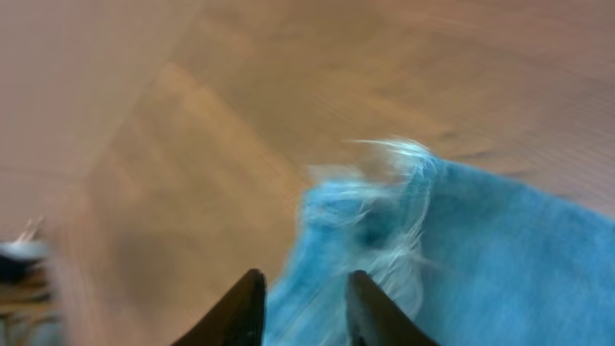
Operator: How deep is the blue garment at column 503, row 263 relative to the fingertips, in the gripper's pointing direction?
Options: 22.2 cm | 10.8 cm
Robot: 10.8 cm
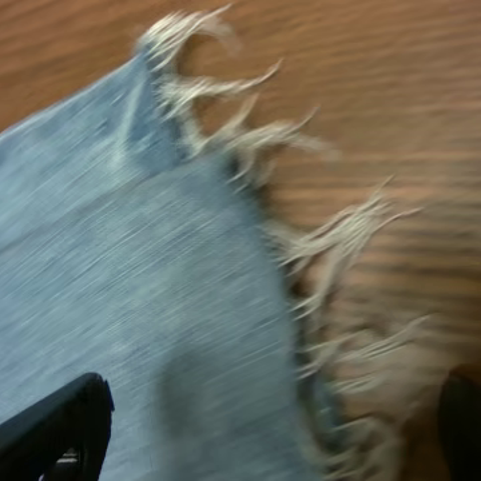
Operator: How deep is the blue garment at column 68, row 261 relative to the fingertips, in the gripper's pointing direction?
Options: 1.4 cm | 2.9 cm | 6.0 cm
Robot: 6.0 cm
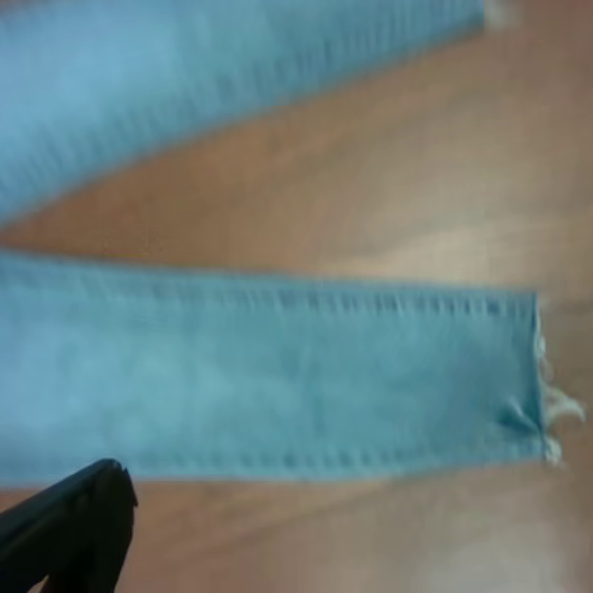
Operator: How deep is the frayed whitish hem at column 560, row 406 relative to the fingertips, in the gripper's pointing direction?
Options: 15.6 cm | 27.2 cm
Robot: 27.2 cm
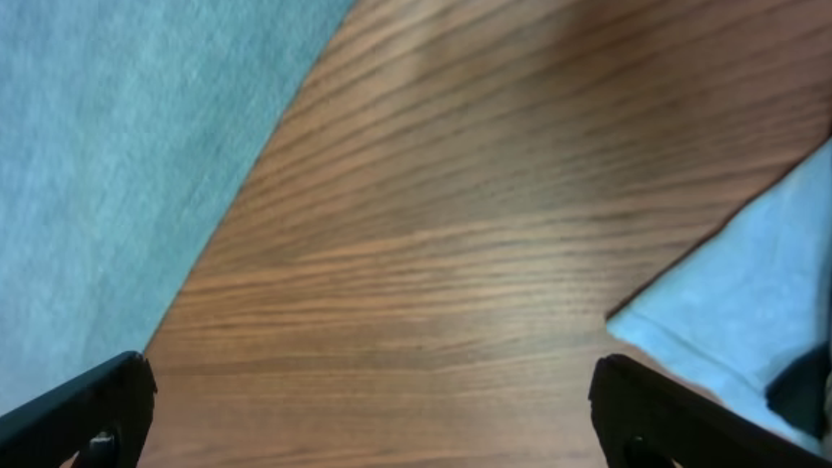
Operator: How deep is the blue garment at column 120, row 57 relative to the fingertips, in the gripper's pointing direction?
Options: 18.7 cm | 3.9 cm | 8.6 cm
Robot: 18.7 cm
